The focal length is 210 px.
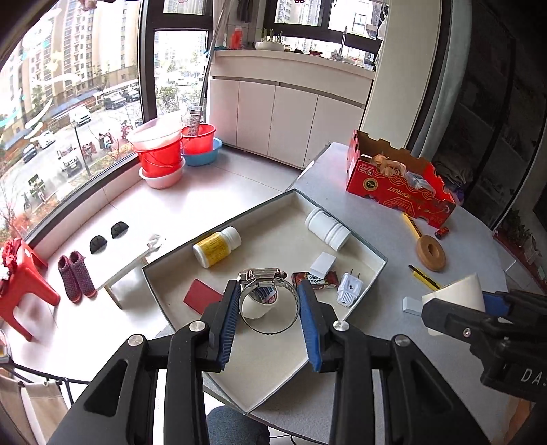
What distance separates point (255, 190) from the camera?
131.2cm

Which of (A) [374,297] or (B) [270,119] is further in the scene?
(B) [270,119]

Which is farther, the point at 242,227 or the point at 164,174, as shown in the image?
the point at 164,174

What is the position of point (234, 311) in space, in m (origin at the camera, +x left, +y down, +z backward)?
(0.017, 0.039, -0.100)

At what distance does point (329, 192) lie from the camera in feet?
1.476

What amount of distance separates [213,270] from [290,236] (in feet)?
0.434

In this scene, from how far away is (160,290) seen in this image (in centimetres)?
24.5

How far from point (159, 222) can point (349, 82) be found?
133.1 cm

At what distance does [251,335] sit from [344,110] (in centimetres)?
123.9

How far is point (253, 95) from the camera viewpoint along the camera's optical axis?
1.210 m

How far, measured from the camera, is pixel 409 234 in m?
0.391

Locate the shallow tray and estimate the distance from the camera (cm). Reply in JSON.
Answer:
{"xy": [383, 262], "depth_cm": 29.2}

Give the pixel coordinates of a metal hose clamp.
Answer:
(268, 304)

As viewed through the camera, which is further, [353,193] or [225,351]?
[353,193]

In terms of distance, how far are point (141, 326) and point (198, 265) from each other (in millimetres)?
653

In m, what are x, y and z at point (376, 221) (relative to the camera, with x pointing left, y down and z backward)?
(-0.230, -0.026, -0.403)

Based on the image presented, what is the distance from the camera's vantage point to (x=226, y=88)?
4.112 ft

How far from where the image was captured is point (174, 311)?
0.230 metres

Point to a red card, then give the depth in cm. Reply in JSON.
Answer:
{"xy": [202, 296], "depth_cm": 23.3}

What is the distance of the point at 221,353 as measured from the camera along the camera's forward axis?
70 mm
